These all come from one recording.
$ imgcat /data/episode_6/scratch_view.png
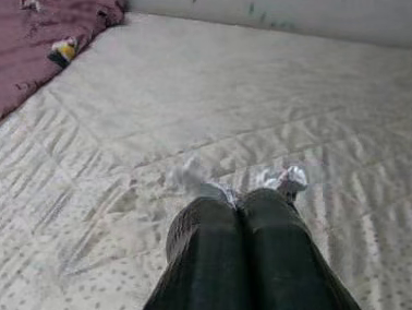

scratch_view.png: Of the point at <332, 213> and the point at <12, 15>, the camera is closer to the point at <332, 213>.
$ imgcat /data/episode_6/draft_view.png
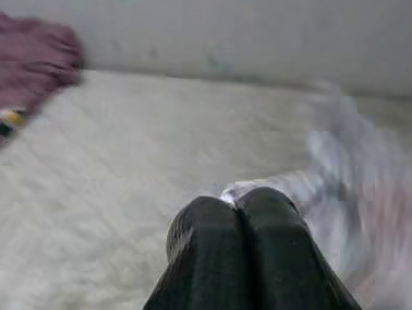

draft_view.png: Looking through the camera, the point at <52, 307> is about 57.8 centimeters away.
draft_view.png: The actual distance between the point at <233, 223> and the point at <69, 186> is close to 79.5 centimeters.
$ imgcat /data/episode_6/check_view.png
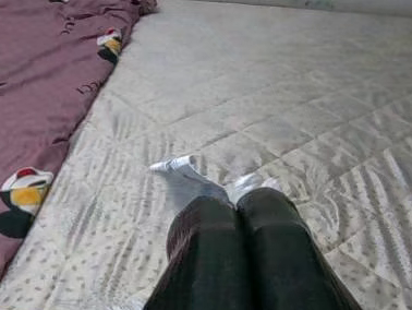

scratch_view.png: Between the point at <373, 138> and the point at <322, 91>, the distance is 21.4 centimeters.
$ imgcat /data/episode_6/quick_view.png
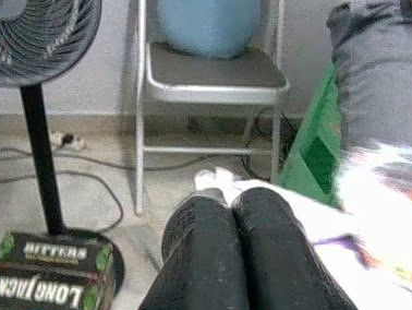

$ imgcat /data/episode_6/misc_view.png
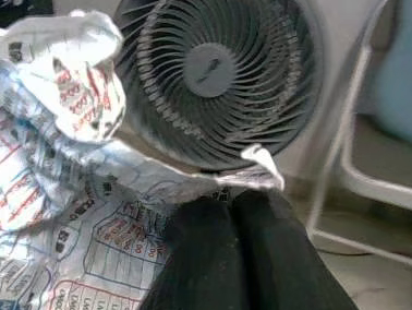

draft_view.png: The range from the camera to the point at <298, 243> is 7.4 centimeters.
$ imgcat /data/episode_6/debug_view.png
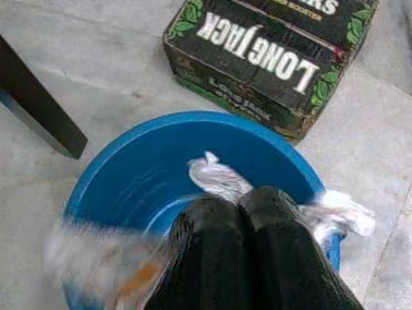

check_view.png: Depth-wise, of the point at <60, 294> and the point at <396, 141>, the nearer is the point at <60, 294>.
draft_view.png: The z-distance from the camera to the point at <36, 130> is 101.1 centimeters.
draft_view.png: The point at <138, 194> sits 81.7 centimeters from the camera.
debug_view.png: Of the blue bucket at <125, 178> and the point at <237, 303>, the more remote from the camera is the blue bucket at <125, 178>.
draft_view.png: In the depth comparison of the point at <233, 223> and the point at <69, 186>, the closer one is the point at <233, 223>.
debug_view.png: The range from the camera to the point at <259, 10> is 60.3 centimeters.
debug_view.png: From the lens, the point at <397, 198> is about 68.5 centimeters away.
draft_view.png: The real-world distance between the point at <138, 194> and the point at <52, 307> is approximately 28.3 centimeters.
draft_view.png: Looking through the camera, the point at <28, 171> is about 86.4 centimeters away.
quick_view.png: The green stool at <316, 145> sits 100.5 centimeters from the camera.
